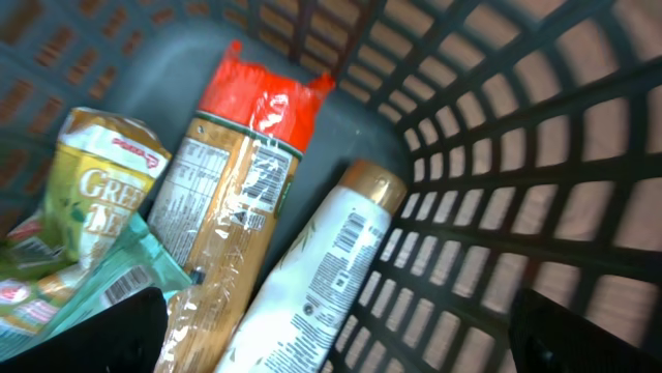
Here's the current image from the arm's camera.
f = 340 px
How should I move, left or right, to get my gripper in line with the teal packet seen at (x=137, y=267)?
Should be left.
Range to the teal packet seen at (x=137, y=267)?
Maybe 8.2in.
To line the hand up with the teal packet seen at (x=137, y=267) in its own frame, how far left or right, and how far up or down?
Move the gripper 4.8in left and 2.5in down.
